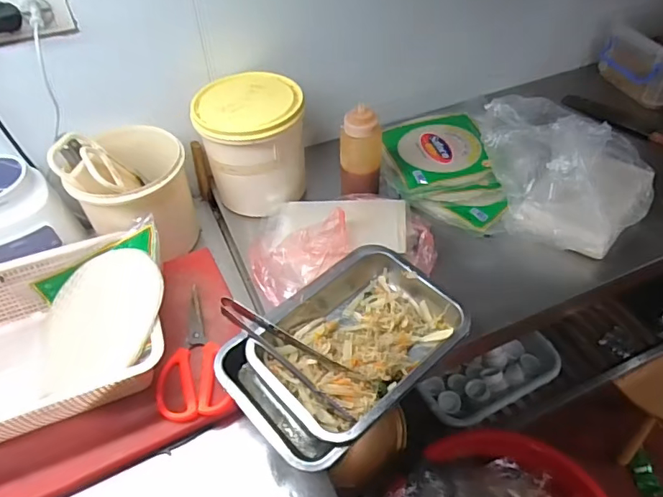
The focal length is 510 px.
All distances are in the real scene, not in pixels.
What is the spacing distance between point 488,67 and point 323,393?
0.946 m

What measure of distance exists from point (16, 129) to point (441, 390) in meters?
0.985

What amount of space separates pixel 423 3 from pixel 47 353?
103.3 centimetres

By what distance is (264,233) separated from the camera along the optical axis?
0.804 meters

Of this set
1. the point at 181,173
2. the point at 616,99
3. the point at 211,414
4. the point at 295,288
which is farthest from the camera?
the point at 616,99

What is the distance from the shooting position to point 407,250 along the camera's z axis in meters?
0.771

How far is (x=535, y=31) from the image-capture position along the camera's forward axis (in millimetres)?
1182

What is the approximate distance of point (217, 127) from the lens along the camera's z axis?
764 millimetres

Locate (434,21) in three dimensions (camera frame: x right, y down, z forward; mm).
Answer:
(239, -527, 1175)

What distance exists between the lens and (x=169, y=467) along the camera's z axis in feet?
2.656

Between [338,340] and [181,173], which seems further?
[181,173]

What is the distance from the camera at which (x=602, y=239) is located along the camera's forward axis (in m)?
0.762

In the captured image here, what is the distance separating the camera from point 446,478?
952mm

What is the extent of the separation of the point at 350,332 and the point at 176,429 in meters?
0.255

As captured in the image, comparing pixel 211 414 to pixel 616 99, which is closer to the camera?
pixel 211 414

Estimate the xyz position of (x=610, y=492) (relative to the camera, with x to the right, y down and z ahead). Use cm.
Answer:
(72.8, 63.8, 132.7)

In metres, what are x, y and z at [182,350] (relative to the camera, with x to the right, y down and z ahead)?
(-0.206, 0.141, 0.701)

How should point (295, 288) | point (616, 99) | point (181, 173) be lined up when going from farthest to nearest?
point (616, 99), point (181, 173), point (295, 288)

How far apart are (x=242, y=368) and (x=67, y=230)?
1.212 ft

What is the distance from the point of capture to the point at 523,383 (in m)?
1.140

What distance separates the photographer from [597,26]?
1.158 metres

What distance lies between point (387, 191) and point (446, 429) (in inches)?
21.50

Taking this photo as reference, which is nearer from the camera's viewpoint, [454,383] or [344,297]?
[344,297]
